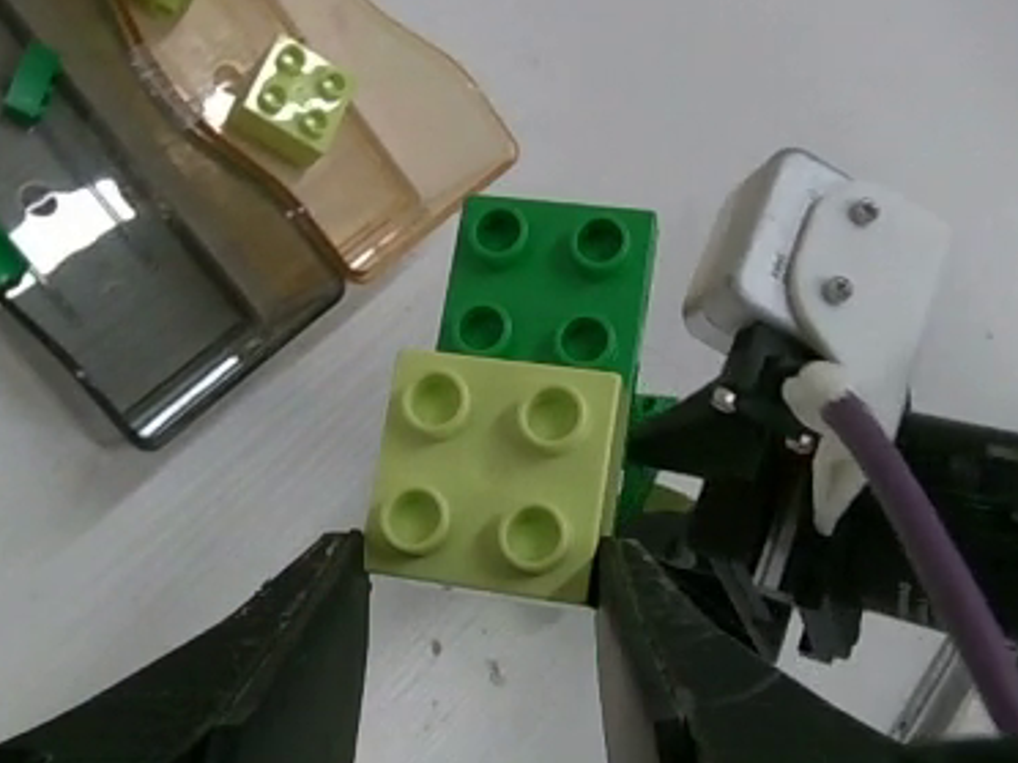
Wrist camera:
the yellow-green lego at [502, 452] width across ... 3.2 cm.
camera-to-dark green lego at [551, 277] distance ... 16.6 cm.
